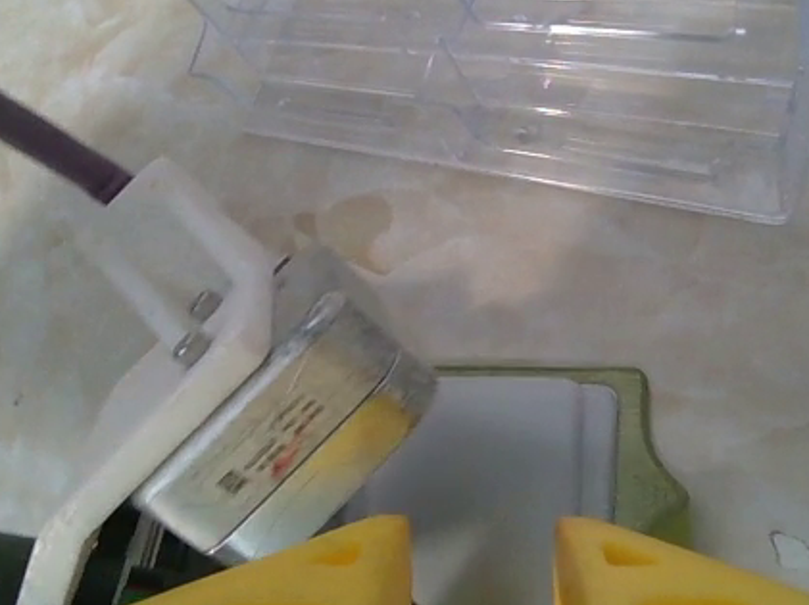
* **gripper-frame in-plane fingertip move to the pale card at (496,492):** right 4 mm and down 65 mm
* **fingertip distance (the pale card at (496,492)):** 104 mm
